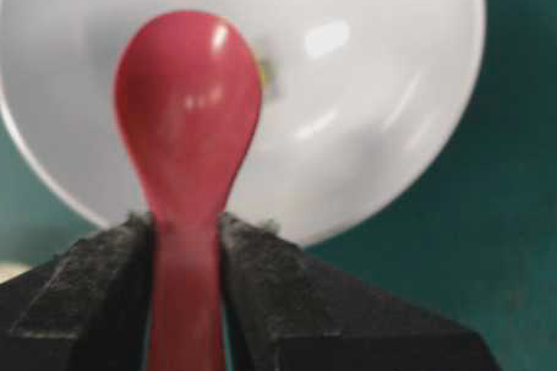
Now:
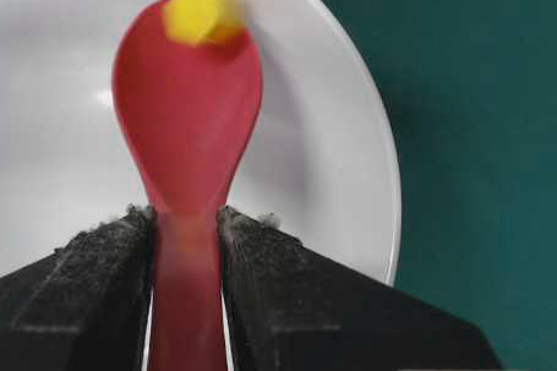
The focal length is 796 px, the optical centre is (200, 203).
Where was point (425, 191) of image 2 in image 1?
[518, 22]
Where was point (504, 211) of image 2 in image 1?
out of view
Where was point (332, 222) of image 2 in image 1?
[431, 17]
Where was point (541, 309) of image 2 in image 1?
out of view
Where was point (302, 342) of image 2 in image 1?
on the gripper
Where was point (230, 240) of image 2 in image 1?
on the gripper
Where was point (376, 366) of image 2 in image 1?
on the gripper
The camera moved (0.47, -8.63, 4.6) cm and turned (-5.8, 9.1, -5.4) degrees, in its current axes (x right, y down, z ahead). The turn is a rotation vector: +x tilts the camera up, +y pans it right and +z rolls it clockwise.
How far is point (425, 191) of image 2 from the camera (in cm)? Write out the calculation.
Same point in image 1: (518, 22)
Lens distortion: small
Corrected for the turn = (518, 22) rotated by (5.8, -9.1, 5.4) degrees = (404, -29)
Shift in y = -29 - 191 = -220 px
Pixels from centre = -29 - 203 = -232 px
Depth = (focal length · move down - pixels from centre · move ahead) / shift = (796 · (-8.63) - (-232) · 4.6) / (-220) = (-6869.48 - (-1067.2)) / (-220) = -5802.28 / (-220) = 26.4 cm
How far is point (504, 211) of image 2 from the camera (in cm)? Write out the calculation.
Same point in image 1: out of view, so can't triangulate
Depth by eye ≈ 26.4 cm
